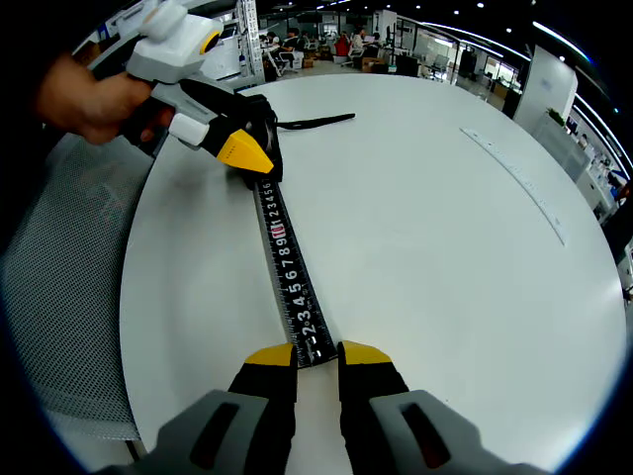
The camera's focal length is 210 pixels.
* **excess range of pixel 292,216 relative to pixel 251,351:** 2.3 in.
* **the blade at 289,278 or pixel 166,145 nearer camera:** The blade at 289,278.
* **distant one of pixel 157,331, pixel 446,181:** Pixel 446,181.
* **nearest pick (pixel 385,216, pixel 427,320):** Pixel 427,320.
